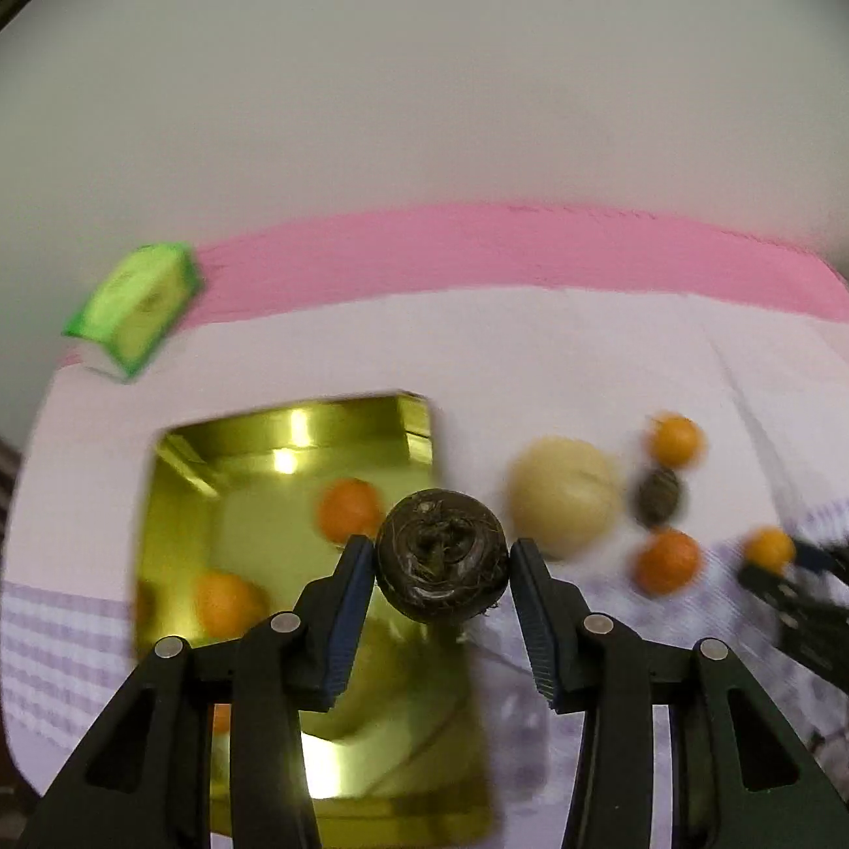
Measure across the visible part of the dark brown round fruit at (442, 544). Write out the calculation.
Real span: about 4.1 cm
Opposite edges: (442, 490), (442, 623)
Span in pixels = 623 - 490 = 133 px
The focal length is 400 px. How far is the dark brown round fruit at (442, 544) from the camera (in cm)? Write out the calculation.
Depth = focal length * real span / span in pixels = 400 * 4.1 / 133 = 12.3 cm
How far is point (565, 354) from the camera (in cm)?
29.5
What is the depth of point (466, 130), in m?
0.316
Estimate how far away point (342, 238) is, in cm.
37.1
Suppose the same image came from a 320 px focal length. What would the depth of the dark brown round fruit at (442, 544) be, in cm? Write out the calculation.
Depth = focal length * real span / span in pixels = 320 * 4.1 / 133 = 9.9 cm
